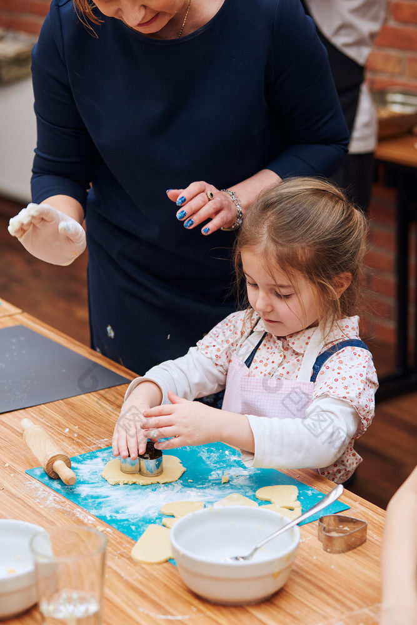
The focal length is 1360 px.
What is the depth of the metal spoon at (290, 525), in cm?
166.8
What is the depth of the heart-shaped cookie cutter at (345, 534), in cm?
170.3
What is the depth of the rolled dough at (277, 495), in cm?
181.9
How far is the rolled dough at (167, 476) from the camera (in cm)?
187.4
